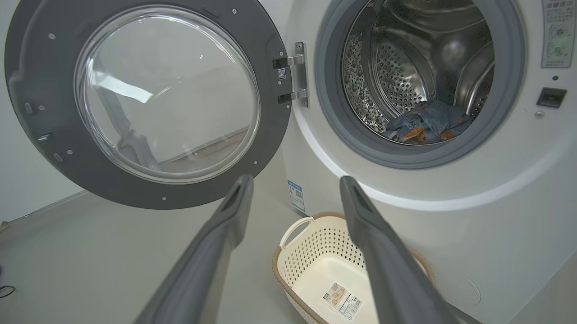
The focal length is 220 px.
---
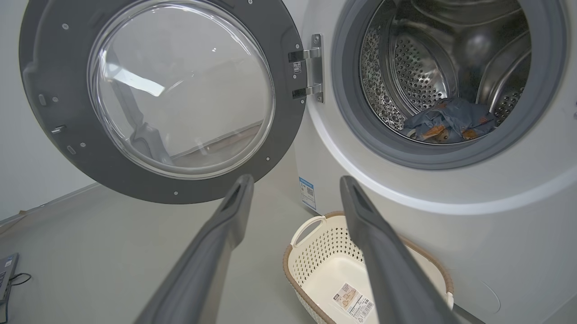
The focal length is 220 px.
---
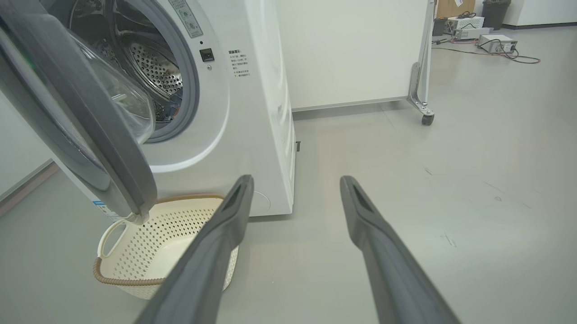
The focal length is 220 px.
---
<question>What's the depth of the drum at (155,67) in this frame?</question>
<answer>It's about 72 cm away.</answer>
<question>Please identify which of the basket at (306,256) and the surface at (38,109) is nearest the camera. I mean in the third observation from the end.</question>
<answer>The surface at (38,109) is closest.</answer>
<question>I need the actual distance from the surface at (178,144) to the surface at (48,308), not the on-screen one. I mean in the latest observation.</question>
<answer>That's roughly 53 cm.</answer>
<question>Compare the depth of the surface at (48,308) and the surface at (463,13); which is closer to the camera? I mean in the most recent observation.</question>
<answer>The surface at (48,308), it seems.</answer>
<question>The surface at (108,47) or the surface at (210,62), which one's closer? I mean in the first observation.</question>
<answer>The surface at (108,47) is the nearer one.</answer>
